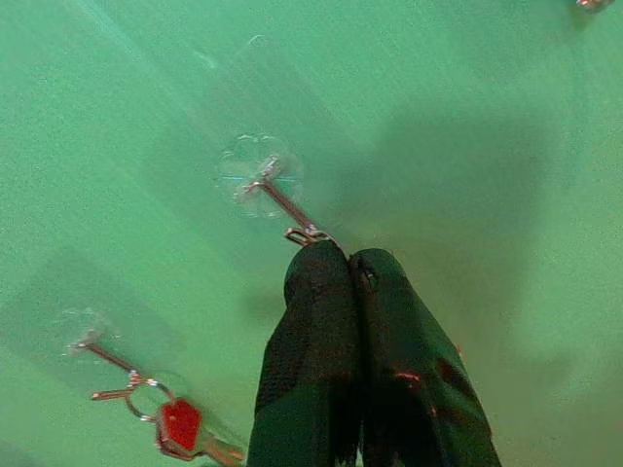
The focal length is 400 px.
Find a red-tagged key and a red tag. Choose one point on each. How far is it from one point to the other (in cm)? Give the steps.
Red-tagged key: at (182, 438), depth ~ 14.9 cm
Red tag: at (180, 417), depth ~ 15.2 cm
Gap in the image plane ~ 0.6 cm
Depth gap = 15.2 - 14.9 = 0.3 cm
Total distance = sqrt(gap in the image plane**2 + depth gap**2) = sqrt(0.6**2 + 0.3**2) = 0.7 cm
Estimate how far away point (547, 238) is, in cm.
11.9
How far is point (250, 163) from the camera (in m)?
0.107
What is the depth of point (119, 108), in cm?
10.2
